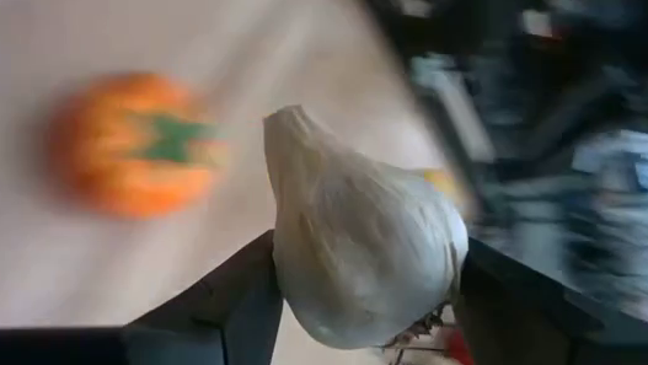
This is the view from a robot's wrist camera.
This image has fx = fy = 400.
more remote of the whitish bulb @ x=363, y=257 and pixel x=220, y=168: pixel x=220, y=168
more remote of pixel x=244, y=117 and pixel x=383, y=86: pixel x=383, y=86
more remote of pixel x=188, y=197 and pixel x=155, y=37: pixel x=155, y=37
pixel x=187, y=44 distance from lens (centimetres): 30
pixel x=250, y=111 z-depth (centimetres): 34
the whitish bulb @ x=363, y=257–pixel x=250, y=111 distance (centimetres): 28
